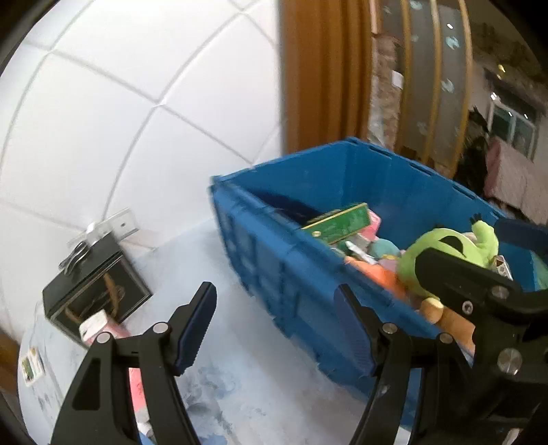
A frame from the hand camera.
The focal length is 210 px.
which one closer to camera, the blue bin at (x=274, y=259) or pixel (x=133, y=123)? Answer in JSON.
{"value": "blue bin at (x=274, y=259)"}
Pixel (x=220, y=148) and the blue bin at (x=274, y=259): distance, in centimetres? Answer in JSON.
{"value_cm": 53.9}
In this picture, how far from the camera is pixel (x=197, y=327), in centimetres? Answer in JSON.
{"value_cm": 8.2}
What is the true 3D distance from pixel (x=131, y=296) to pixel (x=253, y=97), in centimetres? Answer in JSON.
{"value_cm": 71.2}
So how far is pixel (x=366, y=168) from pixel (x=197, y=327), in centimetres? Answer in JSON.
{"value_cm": 53.8}
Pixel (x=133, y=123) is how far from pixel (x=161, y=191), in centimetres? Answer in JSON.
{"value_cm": 23.2}
